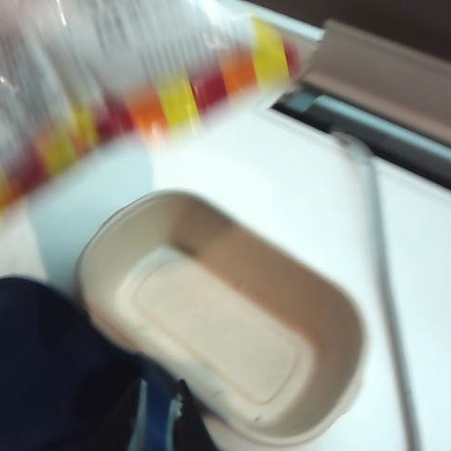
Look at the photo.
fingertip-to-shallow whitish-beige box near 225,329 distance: 8.3 inches
